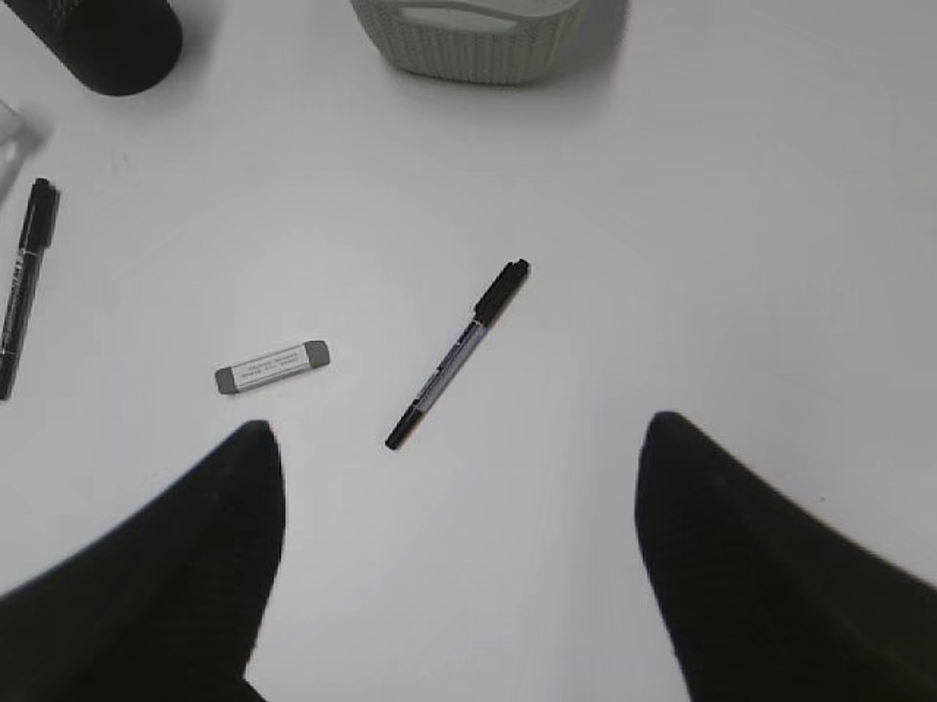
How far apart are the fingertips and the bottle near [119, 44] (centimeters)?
About 43 centimeters.
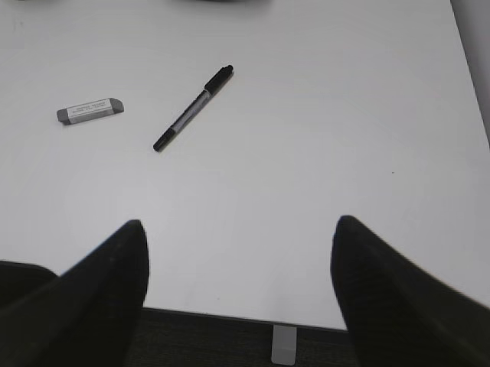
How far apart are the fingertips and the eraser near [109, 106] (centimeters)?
About 32 centimeters.
